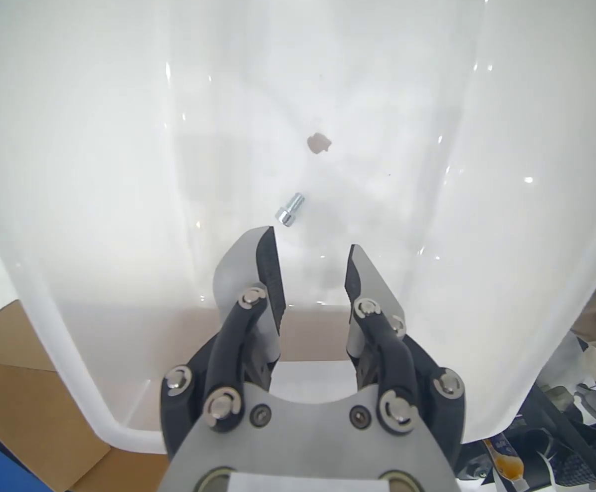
Q1. Tell me how far it is between the small silver bolt seen at column 289, row 210 and the spot at pixel column 537, row 365. Use inches.
A1. 13.5 inches.

Q2. how much behind the spot at pixel column 234, row 85 is the spot at pixel column 47, row 203
Use inches.
A2. 0.9 inches.

Q3. Estimate the distance between the camera and the small silver bolt seen at column 289, row 210. Use inches.
A3. 6.3 inches.

